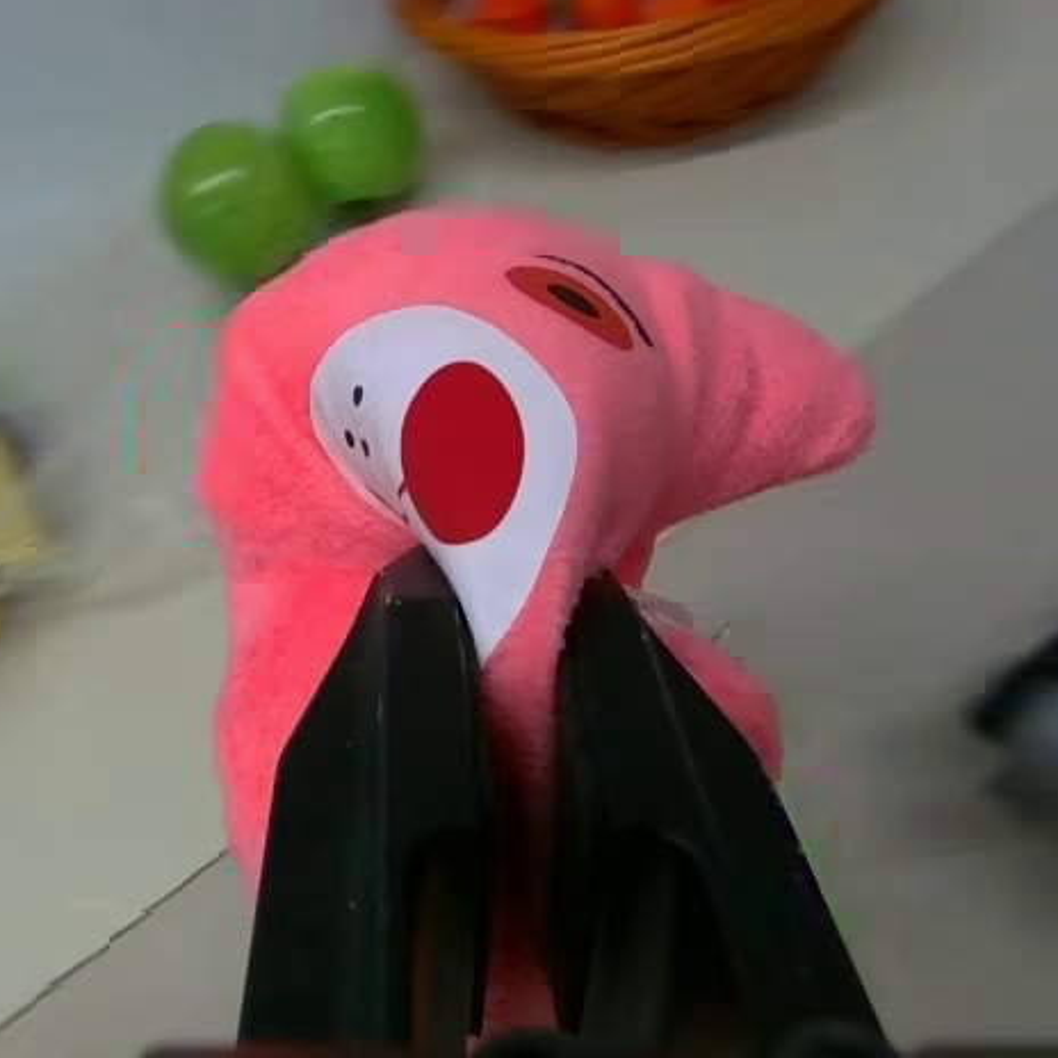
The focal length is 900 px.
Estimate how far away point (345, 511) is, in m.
0.10
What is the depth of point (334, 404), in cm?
9.9
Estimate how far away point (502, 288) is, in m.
0.09
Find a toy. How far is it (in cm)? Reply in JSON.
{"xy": [235, 201], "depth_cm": 40.6}
